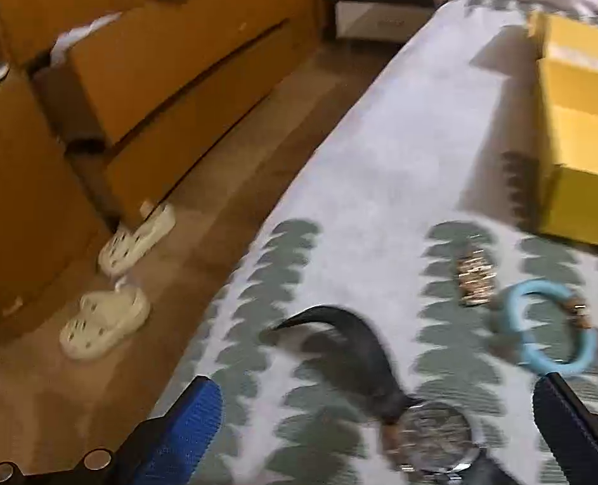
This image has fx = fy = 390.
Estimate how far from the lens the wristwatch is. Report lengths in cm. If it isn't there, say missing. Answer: Roughly 14.8 cm.
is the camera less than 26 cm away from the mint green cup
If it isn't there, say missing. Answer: missing
